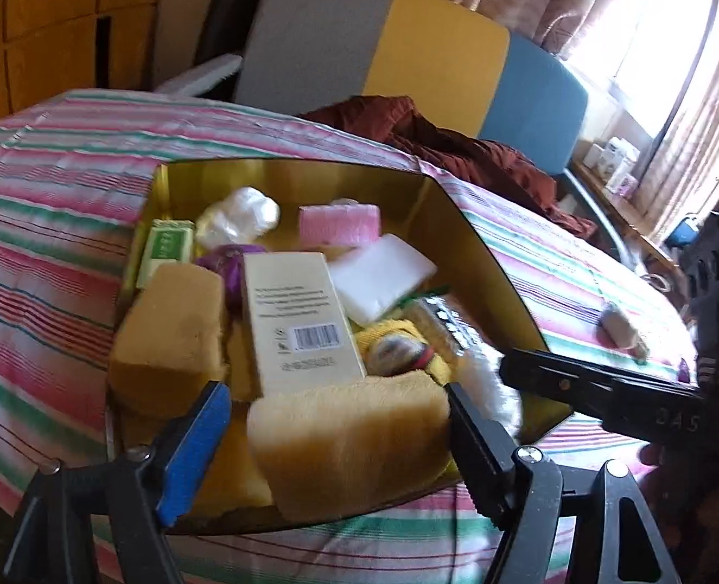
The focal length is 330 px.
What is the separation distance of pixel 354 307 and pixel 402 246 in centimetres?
9.0

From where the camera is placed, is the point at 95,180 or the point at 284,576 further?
the point at 95,180

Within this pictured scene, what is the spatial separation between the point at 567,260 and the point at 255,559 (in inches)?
22.44

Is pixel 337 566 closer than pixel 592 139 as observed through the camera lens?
Yes

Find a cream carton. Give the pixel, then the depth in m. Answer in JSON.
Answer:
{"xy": [299, 322], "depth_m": 0.169}

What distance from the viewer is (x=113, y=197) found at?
263mm

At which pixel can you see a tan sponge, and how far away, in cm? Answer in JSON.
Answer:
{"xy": [351, 447], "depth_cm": 9.7}

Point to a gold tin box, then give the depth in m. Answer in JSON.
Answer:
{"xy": [492, 263], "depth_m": 0.275}

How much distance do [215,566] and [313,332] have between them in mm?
143

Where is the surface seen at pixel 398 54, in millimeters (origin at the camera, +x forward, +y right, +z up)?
(789, 129, 691)

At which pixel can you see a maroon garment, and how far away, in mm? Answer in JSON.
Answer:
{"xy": [443, 138], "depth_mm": 610}

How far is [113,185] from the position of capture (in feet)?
0.900

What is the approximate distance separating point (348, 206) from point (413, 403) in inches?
7.77

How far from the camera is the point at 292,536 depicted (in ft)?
0.468

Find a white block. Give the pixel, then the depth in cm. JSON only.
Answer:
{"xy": [378, 276], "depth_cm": 26.2}

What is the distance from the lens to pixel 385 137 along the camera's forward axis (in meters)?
0.577

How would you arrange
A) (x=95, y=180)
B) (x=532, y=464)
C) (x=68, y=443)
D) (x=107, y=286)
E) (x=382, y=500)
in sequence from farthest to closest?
(x=95, y=180), (x=107, y=286), (x=68, y=443), (x=382, y=500), (x=532, y=464)

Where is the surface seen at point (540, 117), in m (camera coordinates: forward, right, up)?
(0.880, 0.614, 0.573)

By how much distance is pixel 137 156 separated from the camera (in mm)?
315

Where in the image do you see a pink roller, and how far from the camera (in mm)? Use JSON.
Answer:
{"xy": [340, 225], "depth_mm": 267}

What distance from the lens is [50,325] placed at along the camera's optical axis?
16.4 cm

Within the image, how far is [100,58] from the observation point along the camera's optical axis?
0.619 m

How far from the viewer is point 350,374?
15.6 cm
